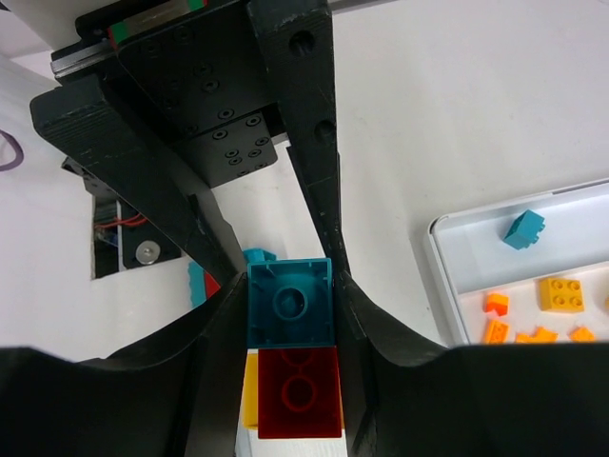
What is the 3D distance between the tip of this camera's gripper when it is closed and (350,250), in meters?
0.295

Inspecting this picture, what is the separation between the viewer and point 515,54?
1.678 feet

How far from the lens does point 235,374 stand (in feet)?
0.358

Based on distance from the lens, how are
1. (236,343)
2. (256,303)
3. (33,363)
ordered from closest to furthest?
1. (33,363)
2. (236,343)
3. (256,303)

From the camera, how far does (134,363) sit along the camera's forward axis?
0.207 ft

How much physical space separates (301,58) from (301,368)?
0.112m

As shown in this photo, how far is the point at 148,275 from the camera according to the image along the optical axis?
45.0 centimetres

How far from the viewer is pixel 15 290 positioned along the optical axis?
0.460 metres

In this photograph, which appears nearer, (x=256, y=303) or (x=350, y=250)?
(x=256, y=303)

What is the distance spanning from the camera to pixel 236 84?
0.436 ft

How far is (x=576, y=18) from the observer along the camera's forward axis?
1.713 ft

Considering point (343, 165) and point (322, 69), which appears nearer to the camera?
point (322, 69)

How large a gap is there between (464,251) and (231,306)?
36.7 centimetres

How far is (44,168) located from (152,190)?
50.4 cm

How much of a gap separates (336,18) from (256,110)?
19.73 inches

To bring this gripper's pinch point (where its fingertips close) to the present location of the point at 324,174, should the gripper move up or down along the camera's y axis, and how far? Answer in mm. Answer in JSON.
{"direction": "up", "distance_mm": 41}

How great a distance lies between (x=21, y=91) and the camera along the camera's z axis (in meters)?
0.320

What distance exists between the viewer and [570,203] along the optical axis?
42.6 cm

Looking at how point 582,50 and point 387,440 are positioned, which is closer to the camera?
point 387,440

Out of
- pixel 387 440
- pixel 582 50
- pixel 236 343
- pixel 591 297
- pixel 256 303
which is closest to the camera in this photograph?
pixel 387 440

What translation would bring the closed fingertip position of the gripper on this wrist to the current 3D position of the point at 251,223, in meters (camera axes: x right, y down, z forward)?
(-0.062, -0.029, 0.314)

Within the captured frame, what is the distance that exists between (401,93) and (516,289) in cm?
28.8

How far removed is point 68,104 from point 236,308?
2.93 inches

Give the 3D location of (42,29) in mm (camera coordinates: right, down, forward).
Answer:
(-75, -58, 106)

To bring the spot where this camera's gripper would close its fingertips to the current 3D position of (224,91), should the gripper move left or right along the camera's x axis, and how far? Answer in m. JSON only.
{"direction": "left", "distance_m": 0.024}

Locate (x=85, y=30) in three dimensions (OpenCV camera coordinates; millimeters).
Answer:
(-64, -58, 108)

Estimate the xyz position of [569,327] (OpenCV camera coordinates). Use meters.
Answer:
(0.271, 0.099, 0.382)
